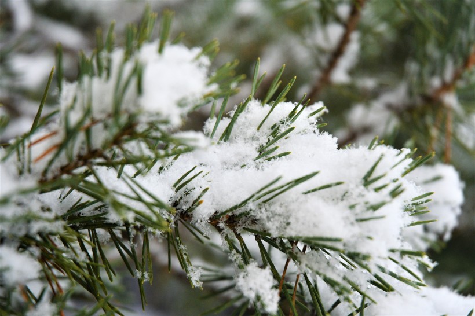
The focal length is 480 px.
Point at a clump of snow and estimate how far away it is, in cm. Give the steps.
Pixel: (125, 97)
Edges: (28, 146), (207, 57)
Apparent span = √((207 − 28)² + (146 − 57)²) = 200 px
Actual span ≈ 11.0 cm
Depth = focal length × actual span ÷ apparent span = 480 × 11.0 ÷ 200 = 26.4 cm
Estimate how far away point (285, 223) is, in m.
0.294
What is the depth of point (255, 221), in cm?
30.8
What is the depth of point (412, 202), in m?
0.304
